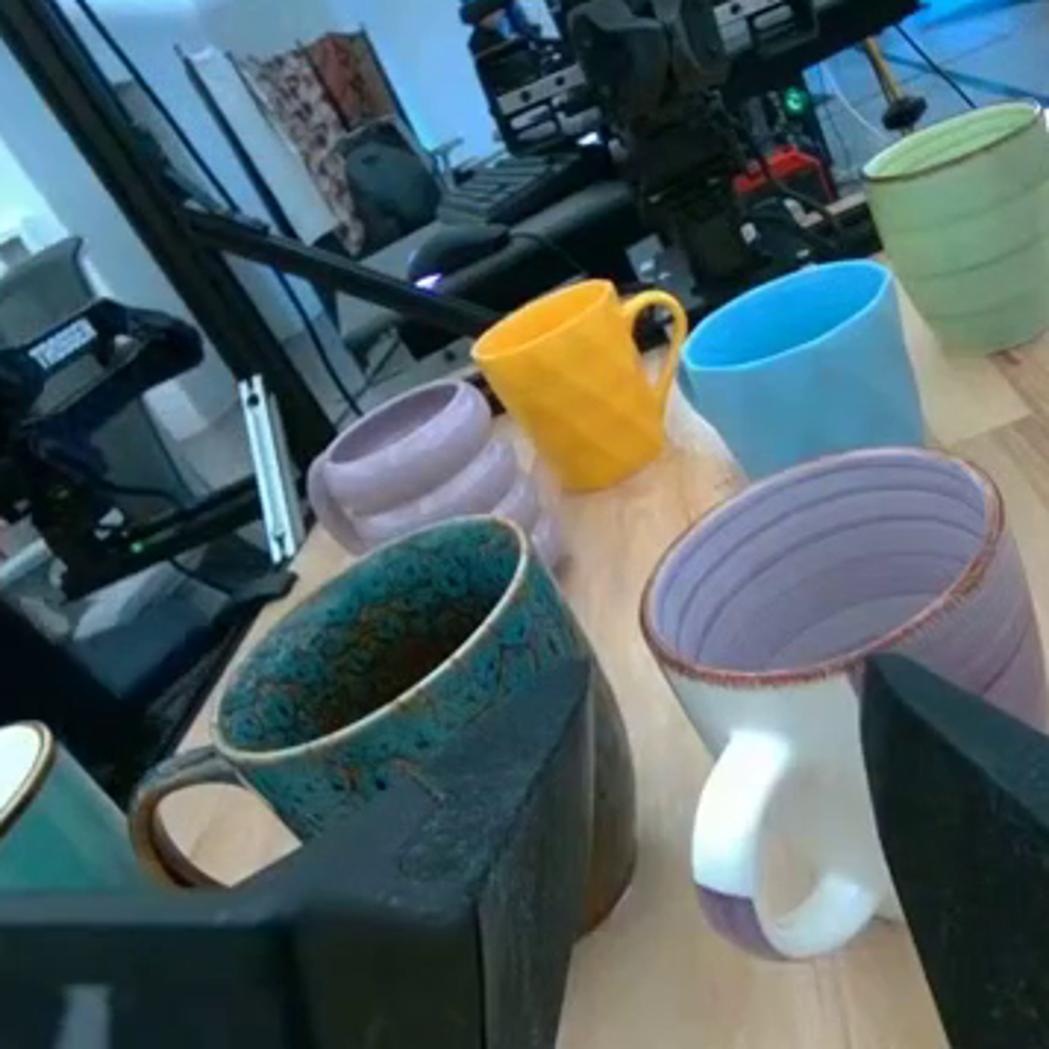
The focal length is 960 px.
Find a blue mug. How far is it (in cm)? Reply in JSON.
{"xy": [794, 362], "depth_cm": 34.8}
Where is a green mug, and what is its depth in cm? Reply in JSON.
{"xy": [979, 227], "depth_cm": 44.7}
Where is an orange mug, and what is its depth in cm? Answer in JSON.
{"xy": [559, 359], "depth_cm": 51.5}
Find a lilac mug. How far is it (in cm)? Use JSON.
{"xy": [853, 562], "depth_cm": 25.4}
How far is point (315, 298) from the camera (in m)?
0.803
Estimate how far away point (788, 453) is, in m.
0.373
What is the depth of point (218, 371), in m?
0.752
